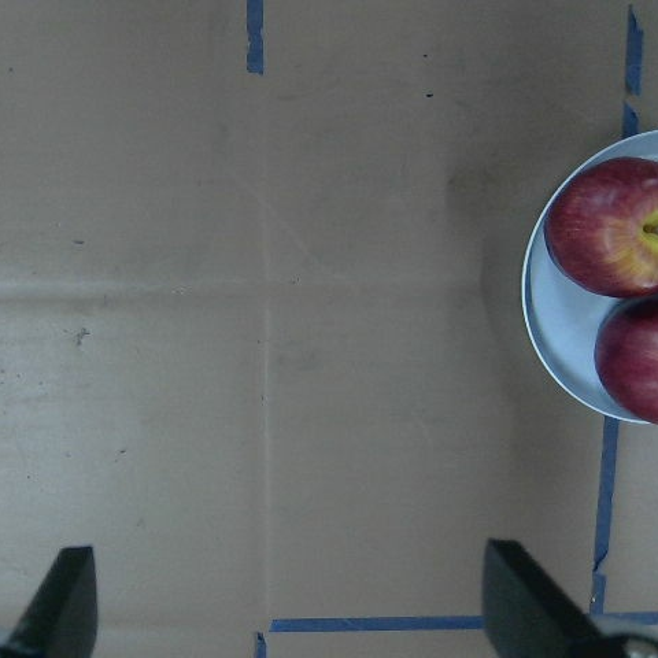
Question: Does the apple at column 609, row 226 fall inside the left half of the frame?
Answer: no

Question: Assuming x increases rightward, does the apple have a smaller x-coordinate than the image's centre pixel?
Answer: no

